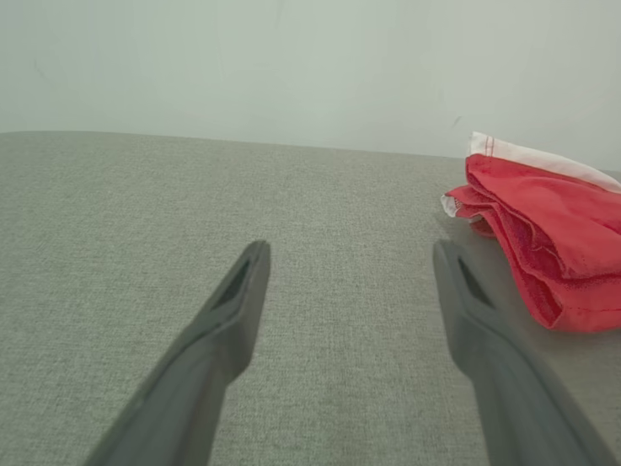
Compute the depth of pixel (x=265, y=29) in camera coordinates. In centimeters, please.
55.2cm or so.

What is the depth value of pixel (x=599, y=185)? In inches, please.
It's 11.7in away.

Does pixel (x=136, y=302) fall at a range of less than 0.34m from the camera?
yep

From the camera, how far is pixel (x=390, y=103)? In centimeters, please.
Maybe 60.0cm.

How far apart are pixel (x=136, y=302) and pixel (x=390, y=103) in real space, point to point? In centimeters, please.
Straight line: 48.3cm.

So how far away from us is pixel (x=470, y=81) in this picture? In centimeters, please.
Approximately 58.1cm.

